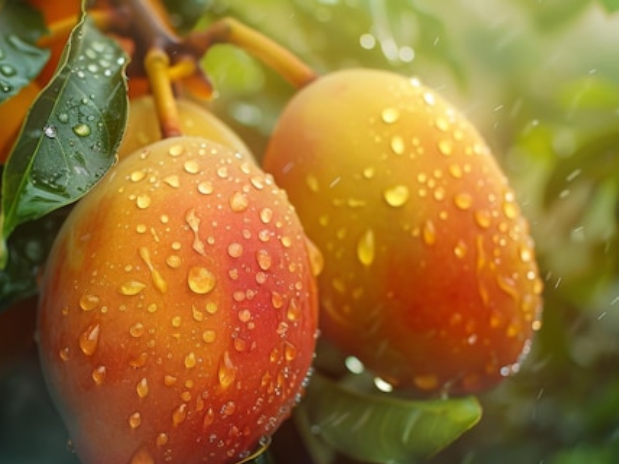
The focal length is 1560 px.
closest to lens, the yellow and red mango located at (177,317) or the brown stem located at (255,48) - the yellow and red mango
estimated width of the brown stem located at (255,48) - 0.008 metres
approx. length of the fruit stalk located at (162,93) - 0.029 metres
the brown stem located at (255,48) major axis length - 0.047 metres
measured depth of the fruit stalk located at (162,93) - 0.509 metres
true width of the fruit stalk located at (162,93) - 0.006 metres
